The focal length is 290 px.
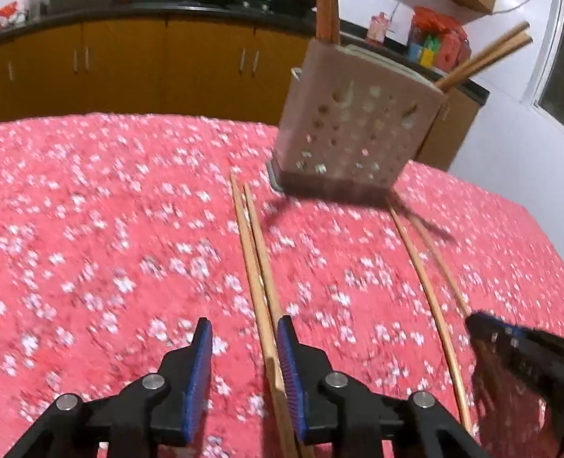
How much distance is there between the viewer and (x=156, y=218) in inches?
8.12

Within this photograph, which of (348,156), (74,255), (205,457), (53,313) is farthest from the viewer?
(348,156)

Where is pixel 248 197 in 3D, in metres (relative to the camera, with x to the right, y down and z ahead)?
(-0.029, -0.027, 0.249)

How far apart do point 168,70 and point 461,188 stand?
3.929ft

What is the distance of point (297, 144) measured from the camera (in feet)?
0.79

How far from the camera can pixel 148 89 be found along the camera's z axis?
1.11 meters

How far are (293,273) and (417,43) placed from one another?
2183 mm

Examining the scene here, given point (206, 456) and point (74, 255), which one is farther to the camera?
point (74, 255)

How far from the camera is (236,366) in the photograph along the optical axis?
0.14 m

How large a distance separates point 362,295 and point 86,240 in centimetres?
20.4

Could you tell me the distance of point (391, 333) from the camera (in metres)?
0.19

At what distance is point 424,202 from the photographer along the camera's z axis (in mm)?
355

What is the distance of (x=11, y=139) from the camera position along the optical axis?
0.762 ft

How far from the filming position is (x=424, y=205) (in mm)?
349

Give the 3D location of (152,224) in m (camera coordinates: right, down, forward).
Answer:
(-0.095, -0.004, 0.200)

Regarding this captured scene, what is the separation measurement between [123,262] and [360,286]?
170mm

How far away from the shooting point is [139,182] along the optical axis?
0.758 feet

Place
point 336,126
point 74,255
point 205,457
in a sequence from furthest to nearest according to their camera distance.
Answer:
point 336,126 > point 74,255 > point 205,457

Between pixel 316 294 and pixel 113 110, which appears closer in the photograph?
pixel 316 294

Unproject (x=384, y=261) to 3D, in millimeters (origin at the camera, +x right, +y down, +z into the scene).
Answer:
(90, 27, 241)

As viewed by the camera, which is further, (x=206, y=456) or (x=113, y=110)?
(x=113, y=110)

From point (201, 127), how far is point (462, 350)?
1.174ft

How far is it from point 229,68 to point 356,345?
1291 millimetres
